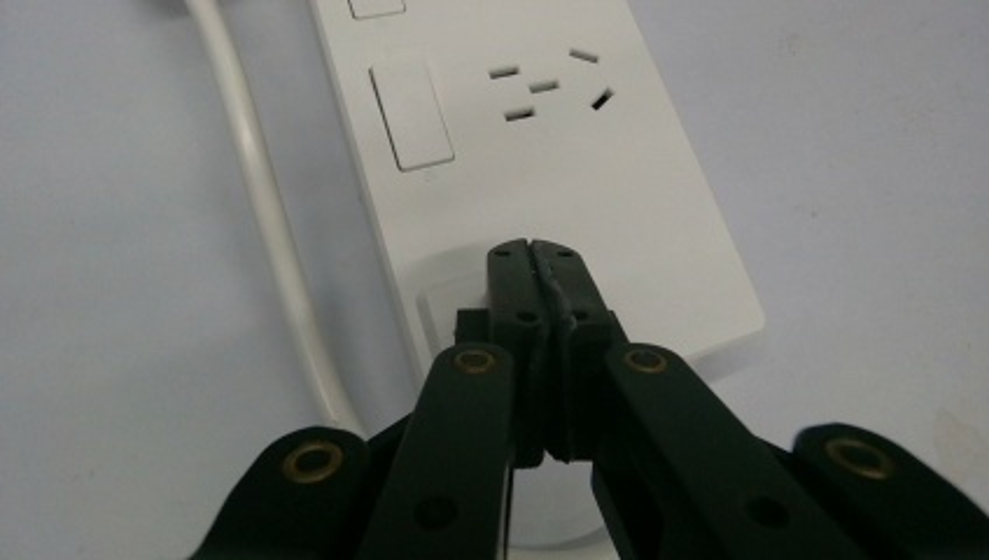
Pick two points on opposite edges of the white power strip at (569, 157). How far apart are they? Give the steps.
Real size ≈ 8.5 cm
Opposite edges: (371, 218), (679, 125)
Size in pixels = √((679 - 371)² + (218 - 125)²) = 322 px
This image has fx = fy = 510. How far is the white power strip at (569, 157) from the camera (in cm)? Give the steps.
Distance = focal length × real size / size in pixels = 510 × 8.5 / 322 = 13.5 cm
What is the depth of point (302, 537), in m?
0.050
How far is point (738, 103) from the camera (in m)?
0.173
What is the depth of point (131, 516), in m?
0.116
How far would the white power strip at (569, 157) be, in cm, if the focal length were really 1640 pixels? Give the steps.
Distance = focal length × real size / size in pixels = 1640 × 8.5 / 322 = 43.3 cm
